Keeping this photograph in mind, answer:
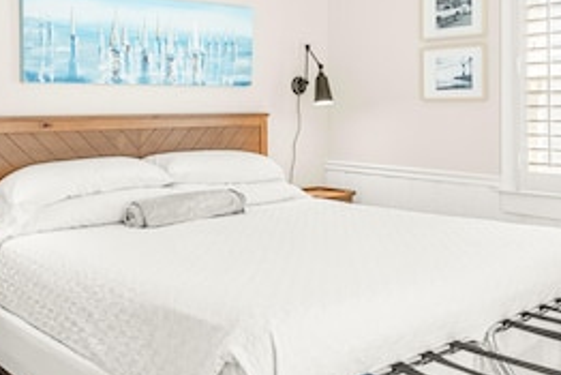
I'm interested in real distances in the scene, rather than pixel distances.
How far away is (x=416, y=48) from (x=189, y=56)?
1.47 m

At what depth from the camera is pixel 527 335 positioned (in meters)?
2.72

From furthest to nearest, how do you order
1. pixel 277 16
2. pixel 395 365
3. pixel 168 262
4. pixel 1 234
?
pixel 277 16, pixel 1 234, pixel 168 262, pixel 395 365

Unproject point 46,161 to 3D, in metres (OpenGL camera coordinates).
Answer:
(-1.22, 0.14, -3.53)

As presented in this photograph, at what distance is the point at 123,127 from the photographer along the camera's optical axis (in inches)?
151

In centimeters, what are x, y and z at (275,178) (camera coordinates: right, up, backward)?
(-4, 6, -415)

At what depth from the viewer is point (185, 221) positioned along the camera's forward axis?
3264 millimetres

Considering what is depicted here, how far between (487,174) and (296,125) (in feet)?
4.50

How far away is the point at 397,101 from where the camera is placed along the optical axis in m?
4.59

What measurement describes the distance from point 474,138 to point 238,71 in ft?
4.98

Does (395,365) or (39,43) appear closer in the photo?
(395,365)

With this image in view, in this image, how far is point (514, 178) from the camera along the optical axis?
158 inches

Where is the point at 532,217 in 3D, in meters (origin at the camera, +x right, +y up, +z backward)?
(1.39, -0.15, -3.97)

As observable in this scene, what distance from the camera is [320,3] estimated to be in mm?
4920

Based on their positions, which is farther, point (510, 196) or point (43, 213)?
point (510, 196)

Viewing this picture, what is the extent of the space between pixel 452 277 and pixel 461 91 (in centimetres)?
214

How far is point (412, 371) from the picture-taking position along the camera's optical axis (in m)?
1.89

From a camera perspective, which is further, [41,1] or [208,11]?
[208,11]

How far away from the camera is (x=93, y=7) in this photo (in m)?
3.67

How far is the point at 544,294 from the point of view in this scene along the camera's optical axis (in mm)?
2639

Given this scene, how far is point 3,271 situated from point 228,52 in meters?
2.06

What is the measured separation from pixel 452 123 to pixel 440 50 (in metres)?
0.46

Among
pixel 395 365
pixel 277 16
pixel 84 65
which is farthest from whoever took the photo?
pixel 277 16
